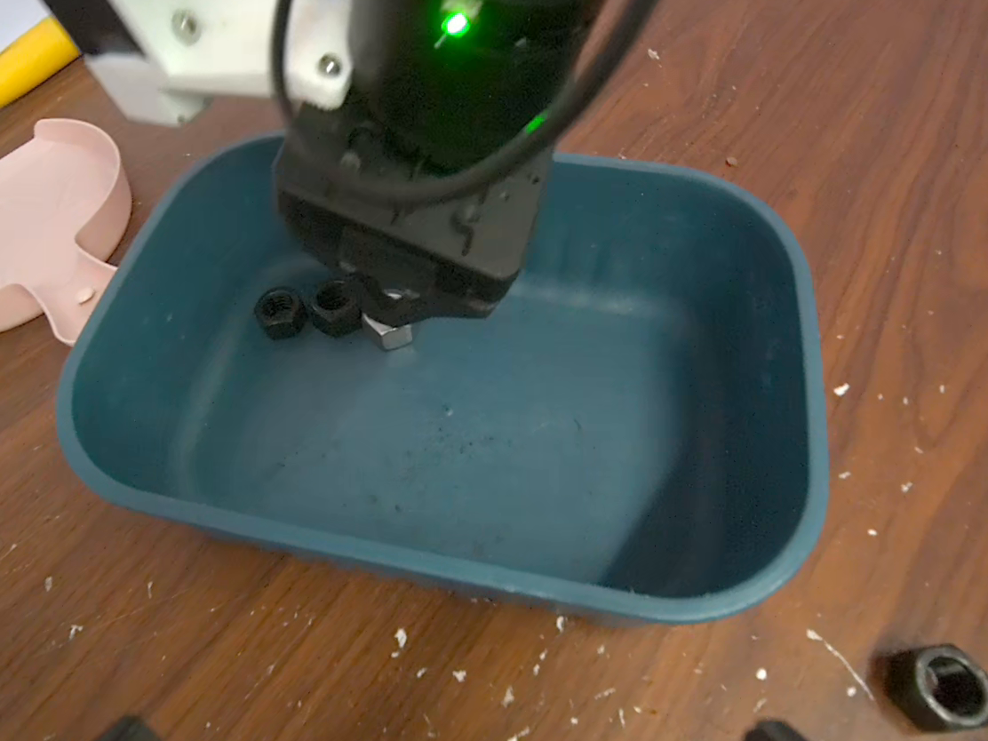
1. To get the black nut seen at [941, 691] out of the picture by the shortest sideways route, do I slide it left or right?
right
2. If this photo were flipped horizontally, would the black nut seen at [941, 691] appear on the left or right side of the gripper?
left
